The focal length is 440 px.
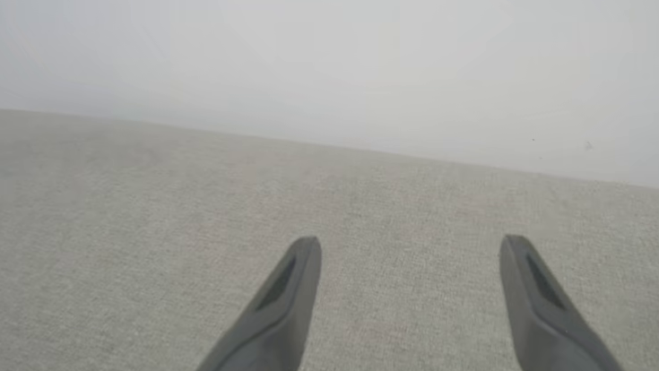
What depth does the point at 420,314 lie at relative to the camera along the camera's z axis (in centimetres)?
25.0

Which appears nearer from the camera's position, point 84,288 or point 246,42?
point 84,288

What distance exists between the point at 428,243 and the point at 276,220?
110 mm

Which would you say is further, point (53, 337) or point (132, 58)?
point (132, 58)

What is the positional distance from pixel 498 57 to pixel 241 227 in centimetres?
36.4

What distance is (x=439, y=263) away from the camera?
0.923ft

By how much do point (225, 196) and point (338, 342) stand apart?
6.55 inches

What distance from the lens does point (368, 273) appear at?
27.9 centimetres

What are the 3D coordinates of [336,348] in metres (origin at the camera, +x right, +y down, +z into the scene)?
(0.005, 0.086, 0.239)

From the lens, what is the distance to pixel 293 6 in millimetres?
550

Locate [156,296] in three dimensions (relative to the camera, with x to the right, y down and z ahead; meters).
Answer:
(-0.100, 0.065, 0.281)

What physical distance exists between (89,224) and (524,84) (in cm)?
46.6

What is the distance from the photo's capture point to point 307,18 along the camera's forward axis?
0.55 metres

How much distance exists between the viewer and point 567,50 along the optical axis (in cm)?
47.3

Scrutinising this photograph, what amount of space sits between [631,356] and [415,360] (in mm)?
116

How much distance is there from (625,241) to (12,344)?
38.1 centimetres

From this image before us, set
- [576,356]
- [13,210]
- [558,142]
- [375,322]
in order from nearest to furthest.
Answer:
[576,356] → [375,322] → [13,210] → [558,142]

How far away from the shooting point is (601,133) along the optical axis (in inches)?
20.18

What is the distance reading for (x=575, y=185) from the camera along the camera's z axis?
1.114 ft

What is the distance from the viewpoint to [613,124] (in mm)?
501

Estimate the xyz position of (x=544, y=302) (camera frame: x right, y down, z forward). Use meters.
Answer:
(0.043, 0.023, 0.083)

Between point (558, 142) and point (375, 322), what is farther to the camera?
point (558, 142)

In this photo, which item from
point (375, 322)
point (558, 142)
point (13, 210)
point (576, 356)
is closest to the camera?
point (576, 356)
